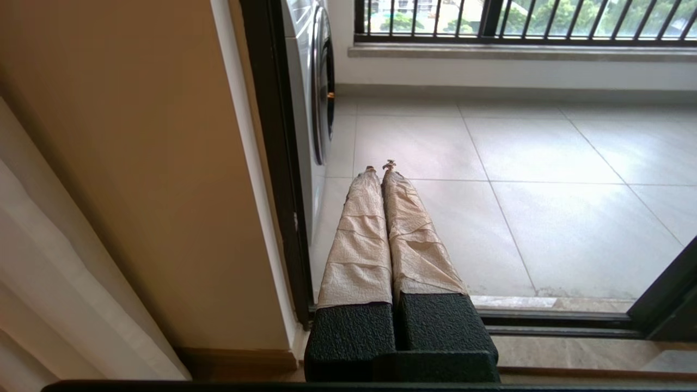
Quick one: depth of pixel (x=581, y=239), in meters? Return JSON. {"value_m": 1.246}
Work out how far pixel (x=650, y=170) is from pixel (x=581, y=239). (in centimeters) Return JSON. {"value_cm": 58.3}
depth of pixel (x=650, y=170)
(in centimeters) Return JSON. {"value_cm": 149.4}
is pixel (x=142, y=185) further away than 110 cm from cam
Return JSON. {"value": false}
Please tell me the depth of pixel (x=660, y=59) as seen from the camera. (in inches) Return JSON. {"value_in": 71.5}
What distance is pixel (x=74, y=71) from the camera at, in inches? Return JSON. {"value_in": 14.7}
